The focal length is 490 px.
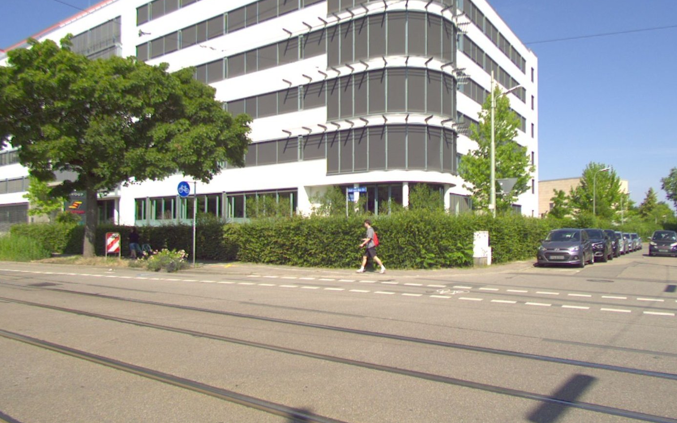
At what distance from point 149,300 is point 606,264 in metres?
18.6

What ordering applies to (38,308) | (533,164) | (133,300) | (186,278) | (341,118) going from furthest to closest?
(341,118), (533,164), (186,278), (133,300), (38,308)

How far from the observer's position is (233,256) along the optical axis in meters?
21.8

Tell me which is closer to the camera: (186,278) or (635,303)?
(635,303)

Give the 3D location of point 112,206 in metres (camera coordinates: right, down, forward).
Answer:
(-20.19, -0.48, 43.93)

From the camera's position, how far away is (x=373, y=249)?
54.0ft

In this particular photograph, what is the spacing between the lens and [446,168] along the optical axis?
27.7m

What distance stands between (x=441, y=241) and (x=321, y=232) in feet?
14.8

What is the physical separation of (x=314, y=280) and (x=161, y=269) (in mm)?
6892

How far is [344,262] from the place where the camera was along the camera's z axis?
1810cm

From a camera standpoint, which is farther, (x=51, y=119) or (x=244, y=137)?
(x=51, y=119)

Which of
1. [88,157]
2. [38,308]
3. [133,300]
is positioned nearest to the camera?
[38,308]

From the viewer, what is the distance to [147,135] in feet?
69.0

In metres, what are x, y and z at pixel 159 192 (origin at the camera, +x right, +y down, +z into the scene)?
(-13.97, -1.41, 38.34)

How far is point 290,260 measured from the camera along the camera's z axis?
19677 mm

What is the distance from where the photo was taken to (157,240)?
2478 cm

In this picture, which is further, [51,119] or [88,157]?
[51,119]

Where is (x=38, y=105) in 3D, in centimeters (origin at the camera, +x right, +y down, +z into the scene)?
(-1483, -508, 2438)

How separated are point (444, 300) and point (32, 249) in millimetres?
22461

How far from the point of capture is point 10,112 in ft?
79.0

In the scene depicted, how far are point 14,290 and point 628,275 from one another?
18.1m

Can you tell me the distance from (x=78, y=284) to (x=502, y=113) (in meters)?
21.3

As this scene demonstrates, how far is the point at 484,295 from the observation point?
37.1 feet
